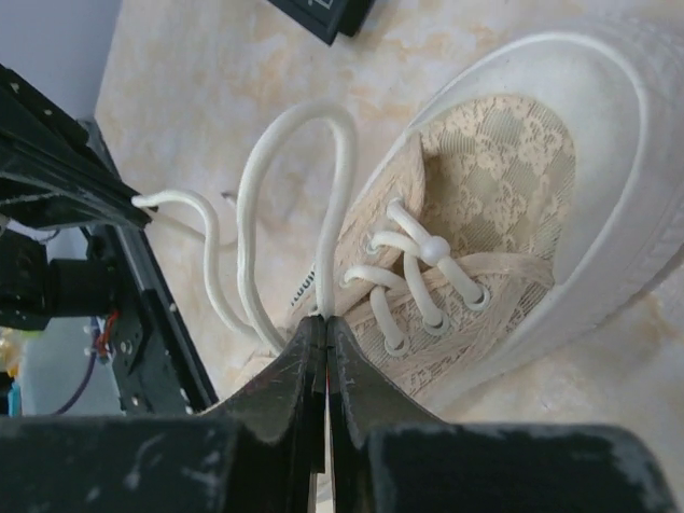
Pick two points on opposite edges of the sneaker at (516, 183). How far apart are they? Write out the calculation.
Actual size ≈ 9.2 cm
Opposite edges: (439, 93), (620, 304)
Apparent size = √((620 − 439)² + (304 − 93)²) = 278 px
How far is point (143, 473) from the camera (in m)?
0.03
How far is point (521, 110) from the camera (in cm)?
14.0
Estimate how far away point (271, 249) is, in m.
0.32
